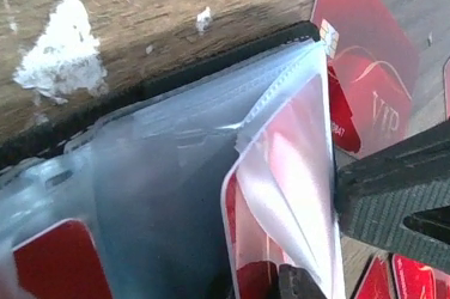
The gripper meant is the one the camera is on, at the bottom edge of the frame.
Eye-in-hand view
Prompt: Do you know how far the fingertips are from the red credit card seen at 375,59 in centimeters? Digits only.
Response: 9.9

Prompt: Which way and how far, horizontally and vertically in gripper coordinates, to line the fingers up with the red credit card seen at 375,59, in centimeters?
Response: right: 4.0; up: 2.4

